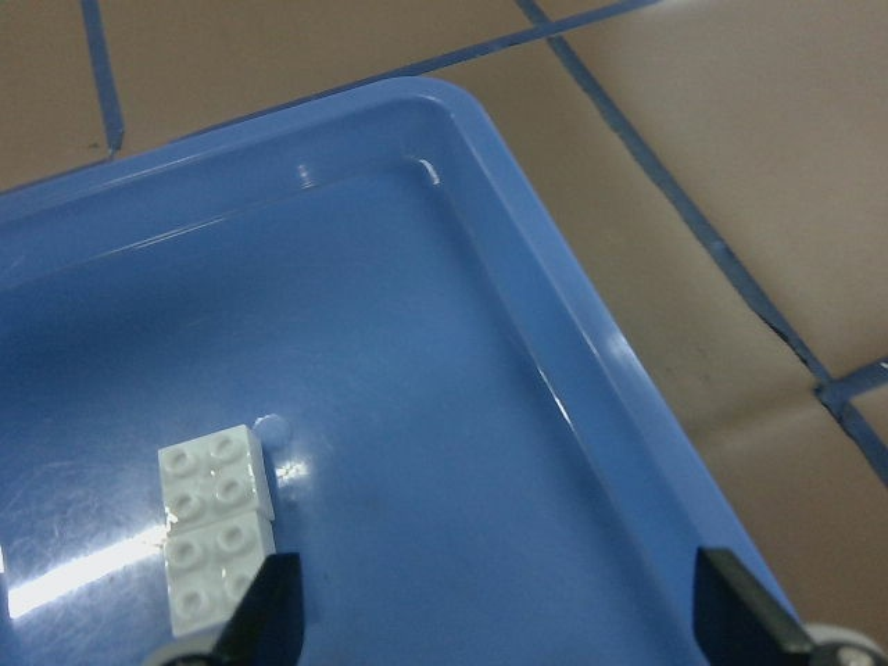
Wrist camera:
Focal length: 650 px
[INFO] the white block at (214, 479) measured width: 0.034 m
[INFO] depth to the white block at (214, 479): 0.225 m
